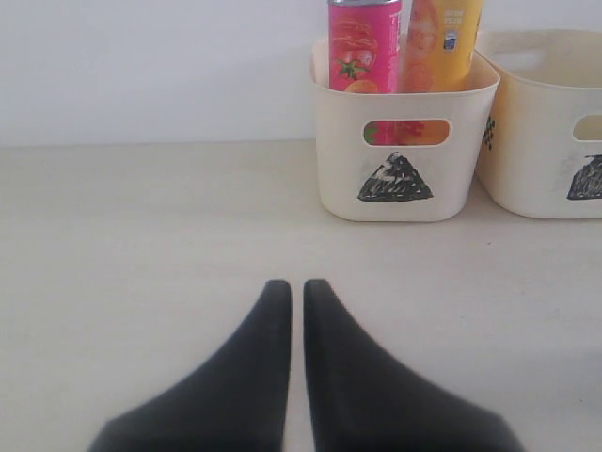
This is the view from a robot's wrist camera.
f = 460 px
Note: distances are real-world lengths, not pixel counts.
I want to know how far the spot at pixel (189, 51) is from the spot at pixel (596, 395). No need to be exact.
57 cm
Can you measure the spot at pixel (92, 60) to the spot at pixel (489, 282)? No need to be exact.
57 cm
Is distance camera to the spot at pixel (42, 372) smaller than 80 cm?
yes
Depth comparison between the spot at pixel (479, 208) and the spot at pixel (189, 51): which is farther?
the spot at pixel (189, 51)
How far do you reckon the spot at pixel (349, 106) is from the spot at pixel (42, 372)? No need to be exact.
32 cm
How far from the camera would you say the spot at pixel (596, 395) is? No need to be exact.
31 cm
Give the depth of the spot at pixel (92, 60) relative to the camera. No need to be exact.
63 cm
